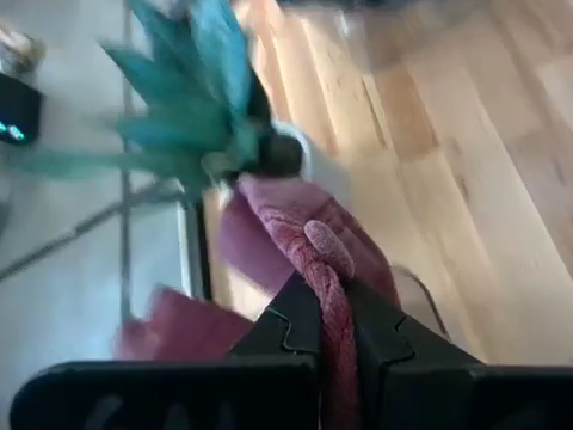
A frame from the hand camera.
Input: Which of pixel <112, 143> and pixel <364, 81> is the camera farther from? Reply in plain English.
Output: Pixel <112, 143> lies farther out.
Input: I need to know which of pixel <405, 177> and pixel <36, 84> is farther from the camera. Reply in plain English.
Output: That's pixel <36, 84>.
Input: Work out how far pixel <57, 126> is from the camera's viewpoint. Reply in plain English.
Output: Roughly 2.96 m.
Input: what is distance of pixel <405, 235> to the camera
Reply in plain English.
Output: Roughly 0.34 m from the viewpoint.
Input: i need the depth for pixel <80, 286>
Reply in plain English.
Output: Estimated at 2.12 m.
